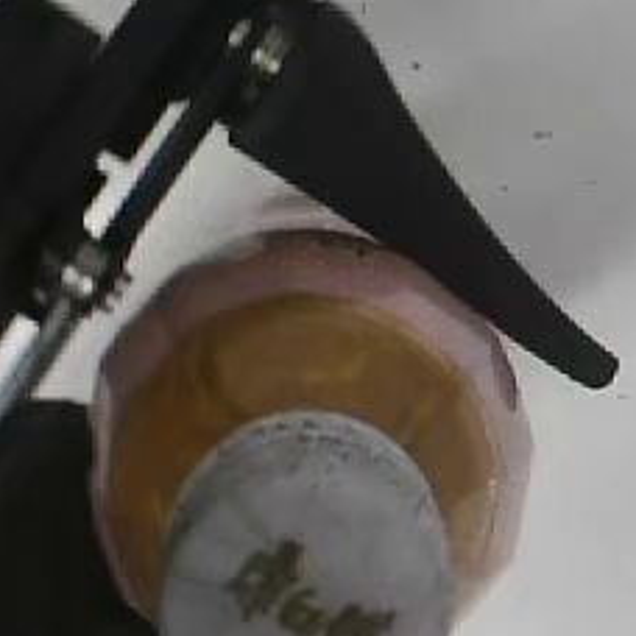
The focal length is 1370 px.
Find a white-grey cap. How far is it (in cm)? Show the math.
Pixel: (308, 578)
Edge pixels: (165, 563), (453, 599)
Size in pixels = sqrt((453 - 165)^2 + (599 - 563)^2) = 290 px
Physical size ≈ 2.9 cm
Depth = focal length * physical size / size in pixels = 1370 * 2.9 / 290 = 13.7 cm
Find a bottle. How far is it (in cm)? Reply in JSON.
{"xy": [313, 439], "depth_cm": 14.1}
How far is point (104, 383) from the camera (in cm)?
18.6
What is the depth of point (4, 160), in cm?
16.3
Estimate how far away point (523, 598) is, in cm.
36.0
